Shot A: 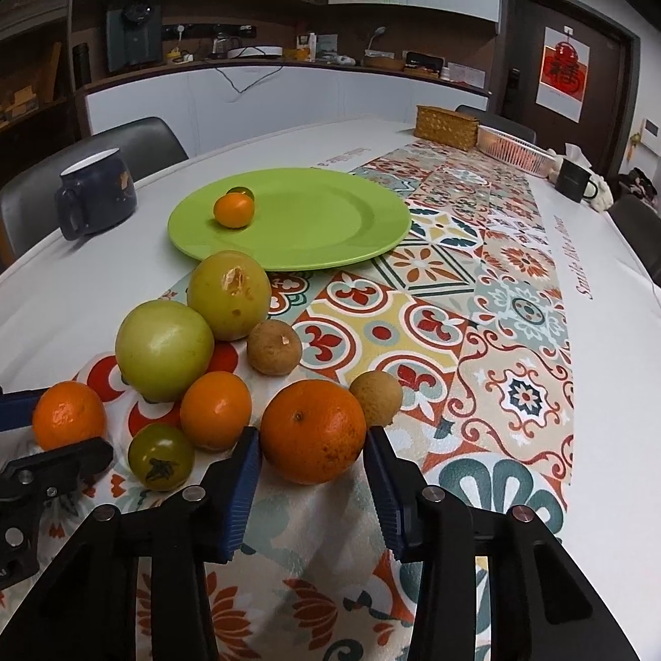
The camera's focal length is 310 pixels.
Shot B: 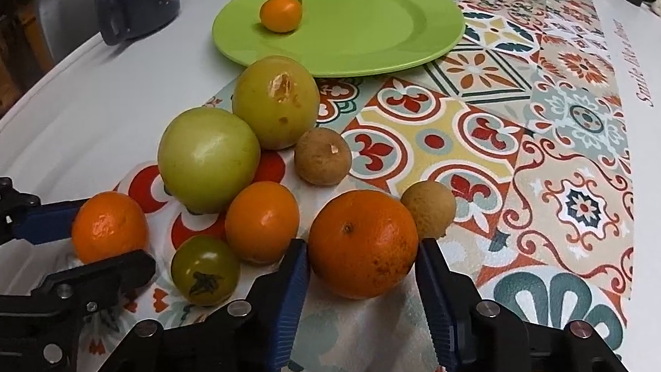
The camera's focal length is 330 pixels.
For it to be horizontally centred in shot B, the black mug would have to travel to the right.
